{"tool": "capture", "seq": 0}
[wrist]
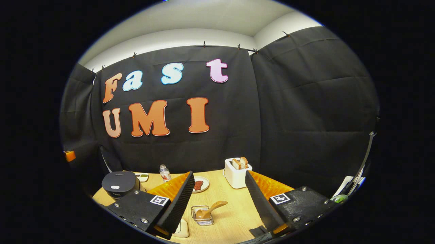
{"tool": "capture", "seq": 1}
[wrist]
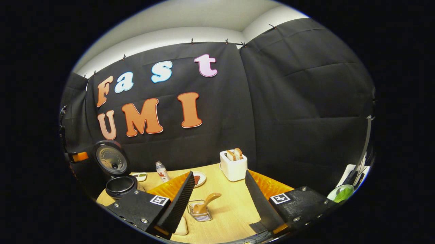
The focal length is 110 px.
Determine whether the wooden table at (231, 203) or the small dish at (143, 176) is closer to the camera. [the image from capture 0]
That's the wooden table.

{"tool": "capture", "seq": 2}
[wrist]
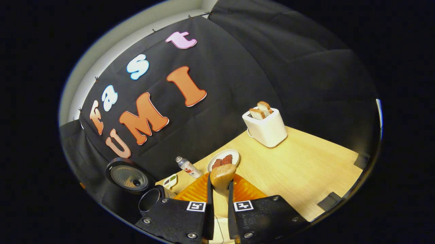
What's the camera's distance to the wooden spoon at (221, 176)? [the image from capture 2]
Roughly 105 mm.

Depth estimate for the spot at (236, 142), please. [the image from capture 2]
739 mm from the camera.

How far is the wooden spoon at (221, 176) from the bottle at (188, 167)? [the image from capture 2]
It comes to 500 mm.

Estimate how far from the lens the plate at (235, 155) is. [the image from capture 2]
I'd estimate 584 mm.

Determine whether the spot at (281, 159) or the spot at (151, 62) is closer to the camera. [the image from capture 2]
The spot at (281, 159) is closer.

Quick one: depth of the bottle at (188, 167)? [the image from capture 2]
Approximately 529 mm.

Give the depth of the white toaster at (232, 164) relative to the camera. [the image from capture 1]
Its depth is about 543 mm.

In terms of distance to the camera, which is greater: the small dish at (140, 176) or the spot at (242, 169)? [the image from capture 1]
That's the small dish at (140, 176).

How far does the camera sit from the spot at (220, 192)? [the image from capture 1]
Maybe 482 mm.

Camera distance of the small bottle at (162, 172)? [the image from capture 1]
About 559 mm from the camera.

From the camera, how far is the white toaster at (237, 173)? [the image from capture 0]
532 mm.

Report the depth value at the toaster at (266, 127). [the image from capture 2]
The toaster at (266, 127) sits about 414 mm away.

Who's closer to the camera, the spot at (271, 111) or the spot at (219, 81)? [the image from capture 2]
The spot at (271, 111) is in front.

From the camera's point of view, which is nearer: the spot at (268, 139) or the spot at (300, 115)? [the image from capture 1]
Pretty sure it's the spot at (300, 115).

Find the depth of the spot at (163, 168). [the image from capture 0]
That's 569 mm.

